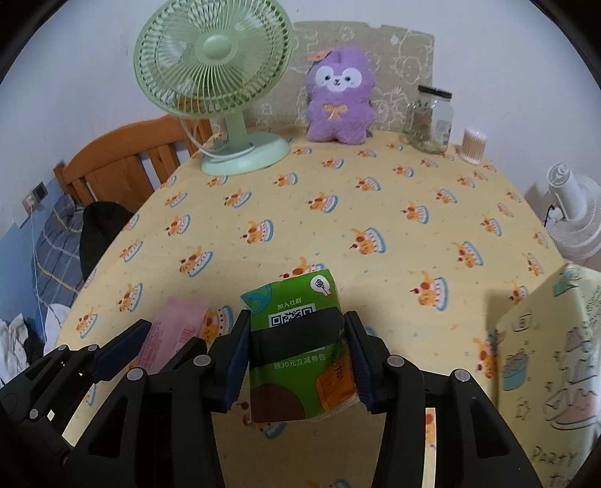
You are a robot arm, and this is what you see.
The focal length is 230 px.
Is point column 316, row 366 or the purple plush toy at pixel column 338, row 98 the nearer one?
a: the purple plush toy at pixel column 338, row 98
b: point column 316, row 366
b
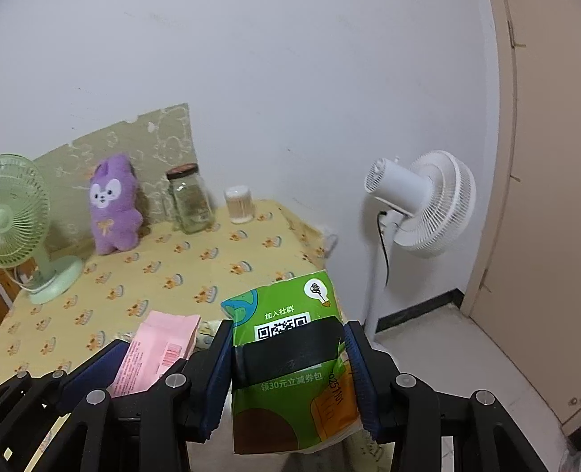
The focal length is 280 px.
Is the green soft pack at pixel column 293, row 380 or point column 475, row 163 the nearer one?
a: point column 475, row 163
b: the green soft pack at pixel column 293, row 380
b
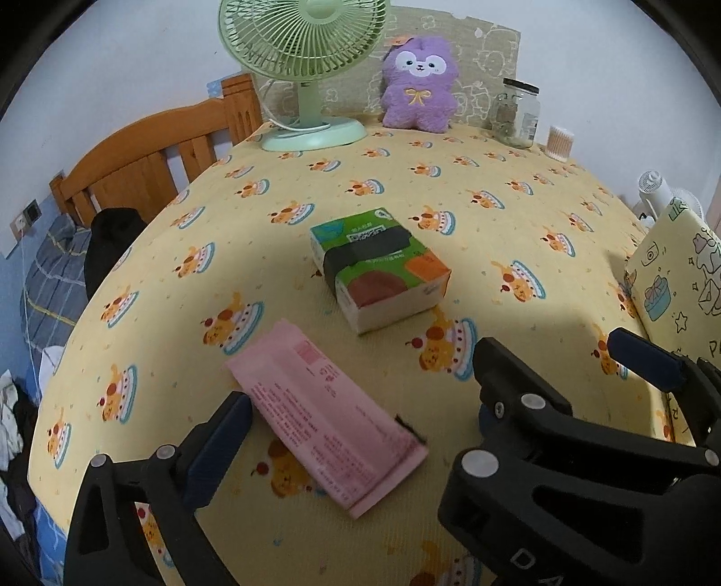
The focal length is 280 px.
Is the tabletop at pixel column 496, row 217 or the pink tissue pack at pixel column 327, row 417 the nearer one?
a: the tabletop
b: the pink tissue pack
b
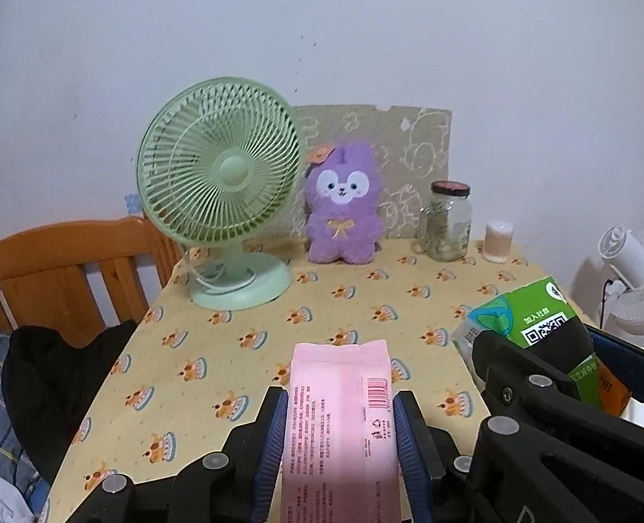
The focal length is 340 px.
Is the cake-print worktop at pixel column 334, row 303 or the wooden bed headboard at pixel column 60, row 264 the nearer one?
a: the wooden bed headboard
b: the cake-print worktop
b
